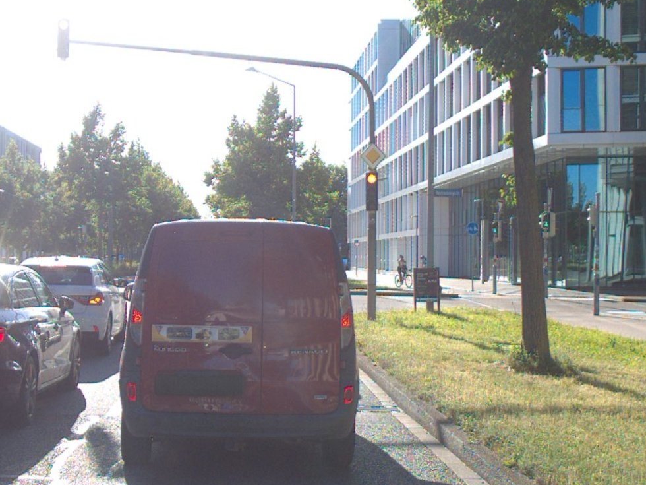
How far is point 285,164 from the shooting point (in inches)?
2624

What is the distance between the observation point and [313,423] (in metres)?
7.41

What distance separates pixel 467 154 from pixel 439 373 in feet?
187

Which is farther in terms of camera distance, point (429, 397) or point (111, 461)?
point (429, 397)

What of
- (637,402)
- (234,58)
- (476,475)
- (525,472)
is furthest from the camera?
(234,58)

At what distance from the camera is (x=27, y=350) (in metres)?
9.11

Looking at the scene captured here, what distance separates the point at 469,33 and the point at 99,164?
55433mm

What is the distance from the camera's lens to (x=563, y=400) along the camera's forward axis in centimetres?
1076

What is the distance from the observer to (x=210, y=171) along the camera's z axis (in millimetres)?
69401

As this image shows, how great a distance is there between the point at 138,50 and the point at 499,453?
674 inches

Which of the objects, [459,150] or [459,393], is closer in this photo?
[459,393]

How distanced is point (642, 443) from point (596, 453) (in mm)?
738

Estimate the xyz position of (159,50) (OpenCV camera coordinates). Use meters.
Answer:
(-3.62, -4.03, 23.36)

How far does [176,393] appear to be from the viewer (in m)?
7.46

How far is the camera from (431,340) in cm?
1810

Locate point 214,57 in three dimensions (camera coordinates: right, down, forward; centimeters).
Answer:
(-240, -388, 2347)

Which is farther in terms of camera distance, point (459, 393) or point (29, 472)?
point (459, 393)

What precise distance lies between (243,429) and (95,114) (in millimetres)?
63462

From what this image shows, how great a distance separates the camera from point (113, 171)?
66594 mm

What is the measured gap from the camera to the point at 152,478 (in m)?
7.49

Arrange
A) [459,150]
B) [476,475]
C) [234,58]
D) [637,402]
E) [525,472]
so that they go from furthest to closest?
[459,150]
[234,58]
[637,402]
[476,475]
[525,472]

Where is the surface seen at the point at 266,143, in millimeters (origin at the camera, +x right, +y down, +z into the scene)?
(-3621, -6019, 67806)

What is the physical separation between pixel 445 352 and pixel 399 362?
47.5 inches
